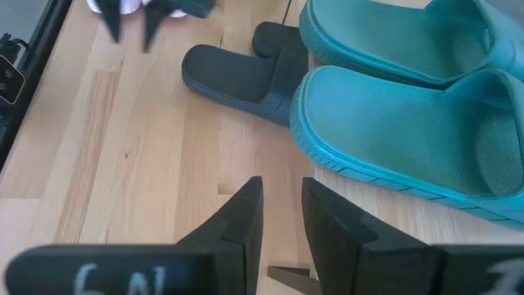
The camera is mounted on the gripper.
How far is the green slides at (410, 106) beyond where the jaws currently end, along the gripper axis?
Approx. 0.101 metres.
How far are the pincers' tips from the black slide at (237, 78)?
Estimated at 0.299 metres.
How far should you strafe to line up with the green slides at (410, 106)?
Roughly 0.101 metres to the right for the green slides at (410, 106).
